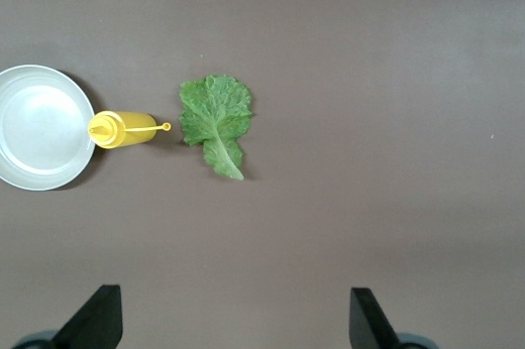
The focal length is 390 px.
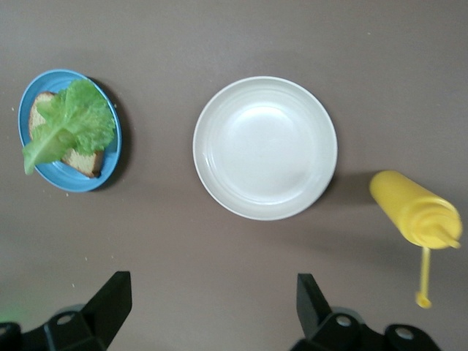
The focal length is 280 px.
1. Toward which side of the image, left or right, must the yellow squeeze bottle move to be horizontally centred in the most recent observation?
left
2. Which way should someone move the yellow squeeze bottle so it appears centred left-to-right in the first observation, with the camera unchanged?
right
